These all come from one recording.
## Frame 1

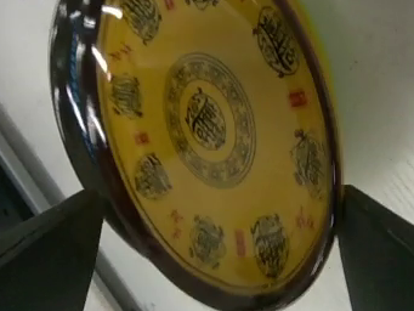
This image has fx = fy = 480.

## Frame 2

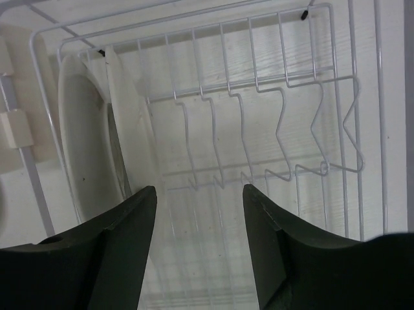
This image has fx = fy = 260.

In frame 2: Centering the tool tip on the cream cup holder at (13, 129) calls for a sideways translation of 15 cm to the left.
